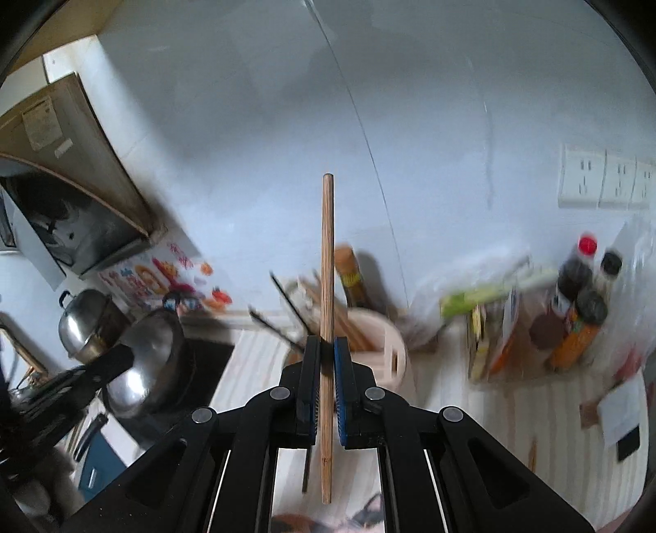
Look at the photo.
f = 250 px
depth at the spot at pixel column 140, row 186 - 379 millimetres
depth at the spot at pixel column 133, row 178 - 366 millimetres
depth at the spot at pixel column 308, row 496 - 308 millimetres
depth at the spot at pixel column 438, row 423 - 64 millimetres
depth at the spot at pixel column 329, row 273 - 122 millimetres
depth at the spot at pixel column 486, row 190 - 265 millimetres
